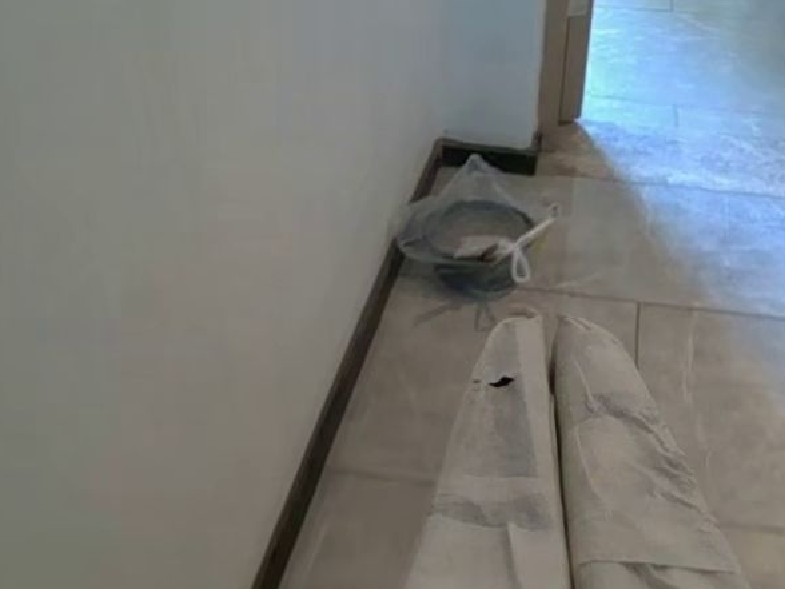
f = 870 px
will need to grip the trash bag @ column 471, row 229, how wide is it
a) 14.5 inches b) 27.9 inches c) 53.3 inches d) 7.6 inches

d)

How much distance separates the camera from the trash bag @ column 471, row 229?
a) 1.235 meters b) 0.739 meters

a)

